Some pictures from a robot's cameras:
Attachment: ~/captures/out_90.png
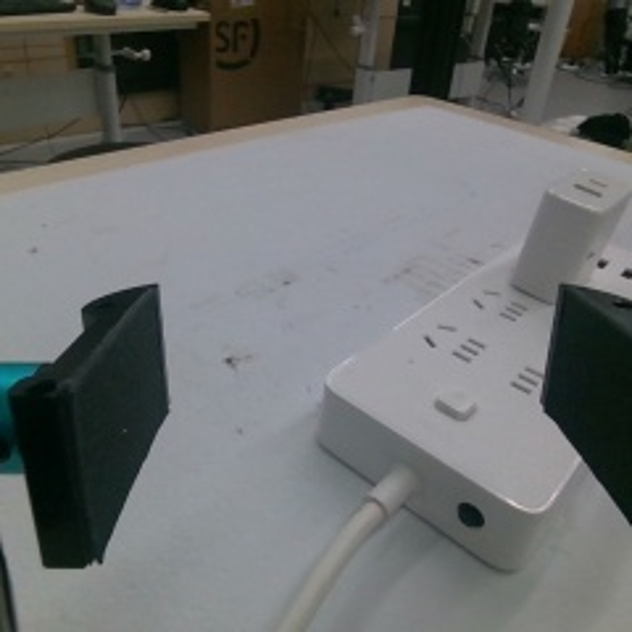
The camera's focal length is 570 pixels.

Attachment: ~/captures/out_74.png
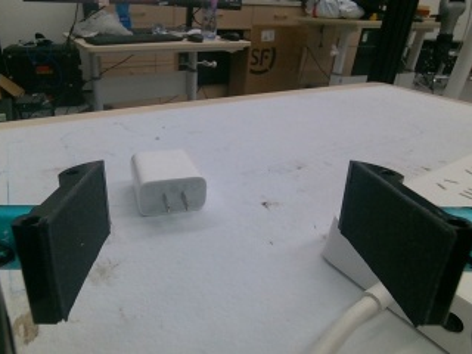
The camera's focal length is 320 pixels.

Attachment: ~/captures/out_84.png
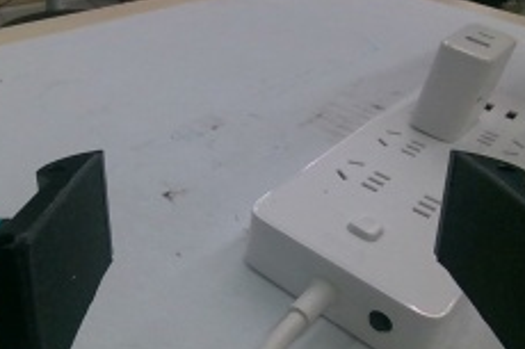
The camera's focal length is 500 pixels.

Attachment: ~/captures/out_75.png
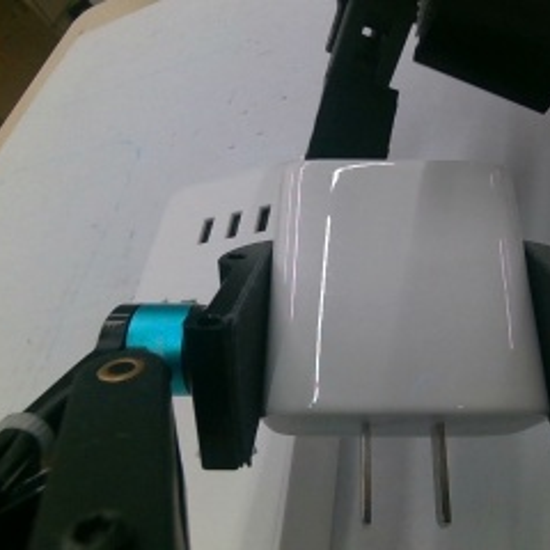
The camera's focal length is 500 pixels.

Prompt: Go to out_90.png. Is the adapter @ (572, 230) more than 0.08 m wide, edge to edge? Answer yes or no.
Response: no

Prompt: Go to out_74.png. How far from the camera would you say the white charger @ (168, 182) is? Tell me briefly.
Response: From where the picture was taken, the white charger @ (168, 182) is about 0.213 m away.

